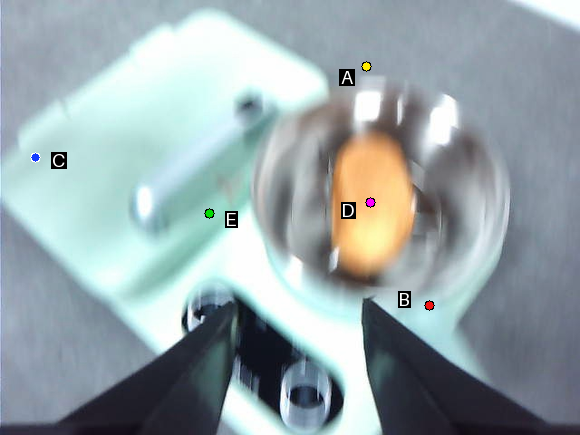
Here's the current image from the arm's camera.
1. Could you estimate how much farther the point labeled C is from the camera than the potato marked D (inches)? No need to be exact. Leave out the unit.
3
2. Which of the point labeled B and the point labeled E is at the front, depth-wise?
point labeled B
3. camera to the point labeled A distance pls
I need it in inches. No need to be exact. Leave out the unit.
19
